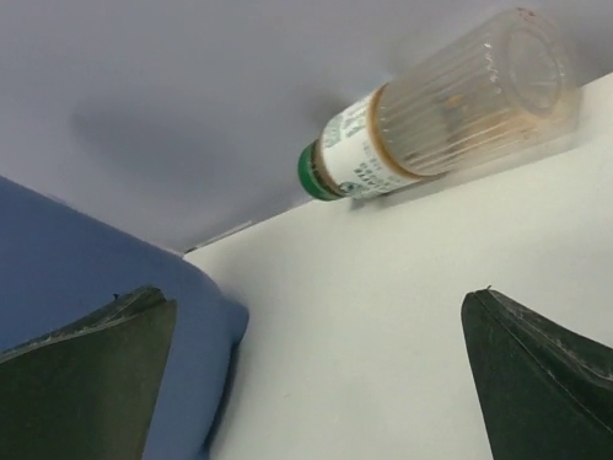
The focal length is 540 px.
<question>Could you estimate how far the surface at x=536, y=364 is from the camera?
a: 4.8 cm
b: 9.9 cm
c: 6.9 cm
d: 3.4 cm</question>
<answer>b: 9.9 cm</answer>
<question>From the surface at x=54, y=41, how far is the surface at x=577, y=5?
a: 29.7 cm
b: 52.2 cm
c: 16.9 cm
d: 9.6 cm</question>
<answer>a: 29.7 cm</answer>
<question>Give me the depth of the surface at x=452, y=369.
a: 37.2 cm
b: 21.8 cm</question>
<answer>b: 21.8 cm</answer>
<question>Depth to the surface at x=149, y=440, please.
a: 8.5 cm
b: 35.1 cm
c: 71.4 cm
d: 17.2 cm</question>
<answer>b: 35.1 cm</answer>
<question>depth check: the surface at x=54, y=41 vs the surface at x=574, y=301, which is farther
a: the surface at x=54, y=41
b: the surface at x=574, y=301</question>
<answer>a: the surface at x=54, y=41</answer>
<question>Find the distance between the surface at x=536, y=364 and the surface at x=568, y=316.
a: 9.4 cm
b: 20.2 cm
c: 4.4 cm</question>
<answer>a: 9.4 cm</answer>
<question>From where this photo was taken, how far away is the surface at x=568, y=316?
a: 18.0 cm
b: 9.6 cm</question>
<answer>a: 18.0 cm</answer>
